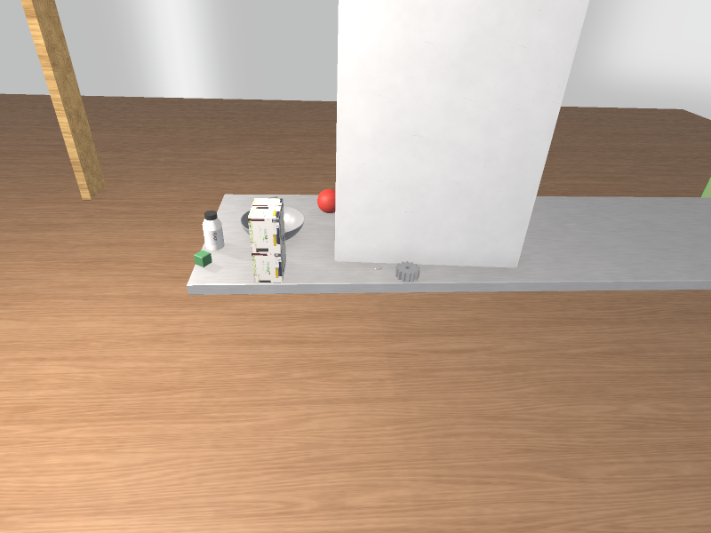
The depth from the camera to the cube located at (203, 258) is 1.085 m.
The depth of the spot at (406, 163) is 1.004 m.
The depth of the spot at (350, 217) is 1.077 m.
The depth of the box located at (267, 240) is 0.994 m.
